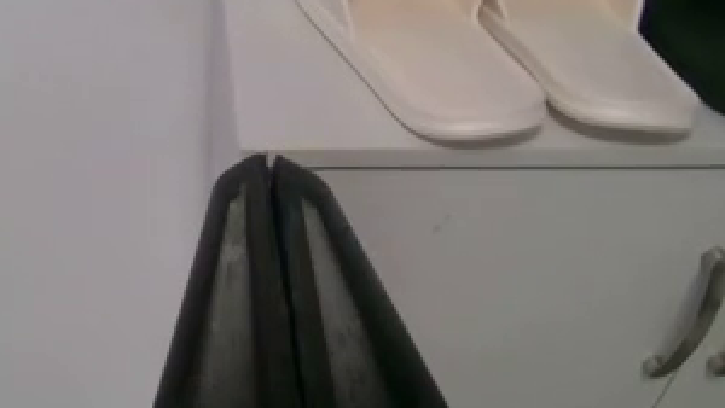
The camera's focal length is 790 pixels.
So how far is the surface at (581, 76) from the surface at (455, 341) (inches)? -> 5 in.
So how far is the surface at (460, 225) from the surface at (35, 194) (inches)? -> 14 in.
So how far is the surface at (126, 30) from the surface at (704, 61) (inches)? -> 13 in.
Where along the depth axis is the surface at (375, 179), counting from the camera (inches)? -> 12 in.
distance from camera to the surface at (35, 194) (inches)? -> 22 in.
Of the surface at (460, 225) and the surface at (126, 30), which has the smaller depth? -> The surface at (460, 225).
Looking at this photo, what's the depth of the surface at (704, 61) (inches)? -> 14 in.
